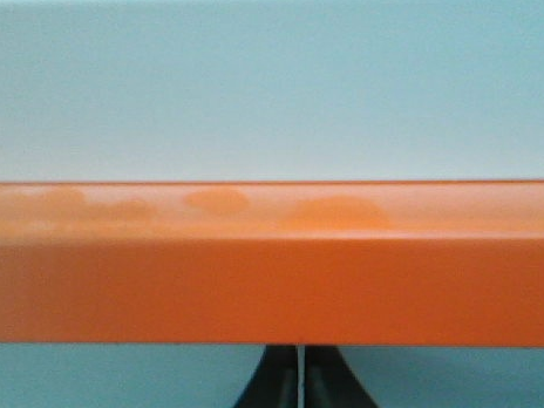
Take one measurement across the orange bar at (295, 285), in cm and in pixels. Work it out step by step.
Physical size: about 2.6 cm
Opposite edges: (295, 183), (295, 341)
Size in the image = 341 - 183 = 158 px
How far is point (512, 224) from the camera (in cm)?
8.0
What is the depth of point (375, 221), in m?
0.08
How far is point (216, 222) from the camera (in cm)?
8.4
